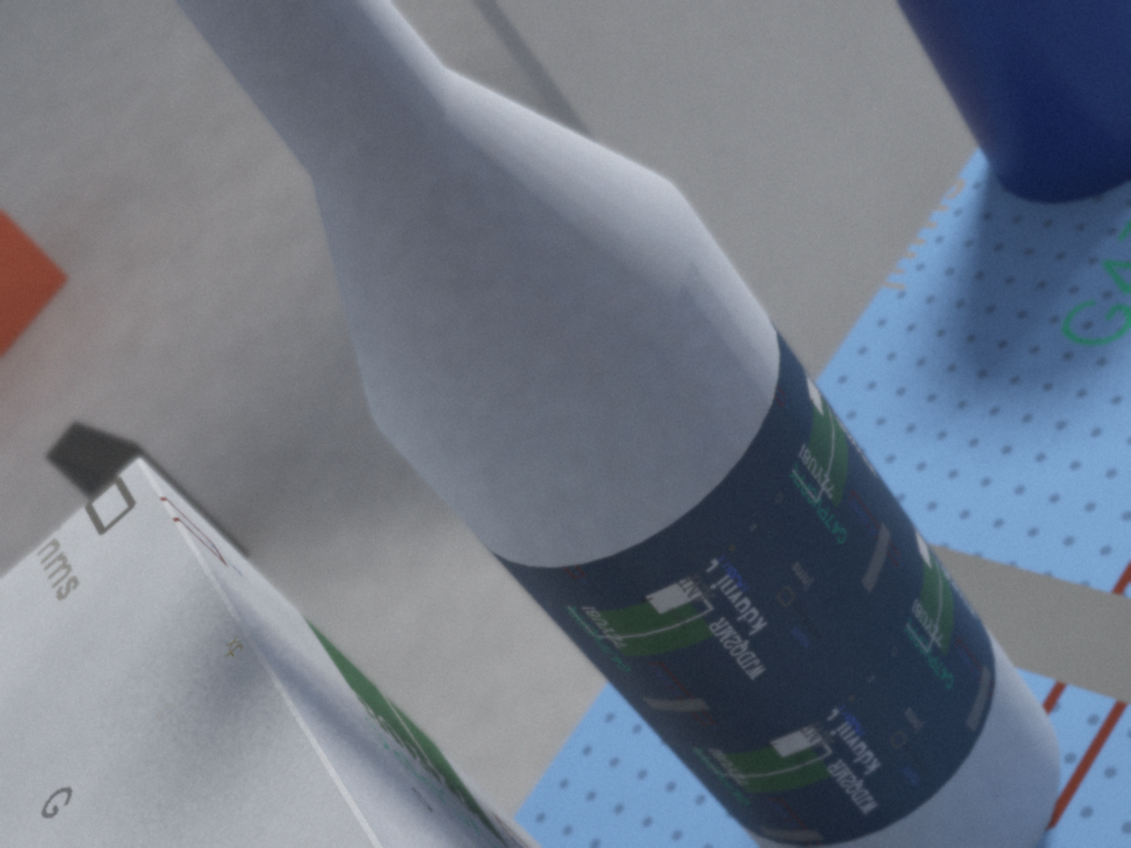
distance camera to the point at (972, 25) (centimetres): 60.0
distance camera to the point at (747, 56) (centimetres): 186.1
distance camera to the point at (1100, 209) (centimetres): 63.4
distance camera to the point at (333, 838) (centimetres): 31.3
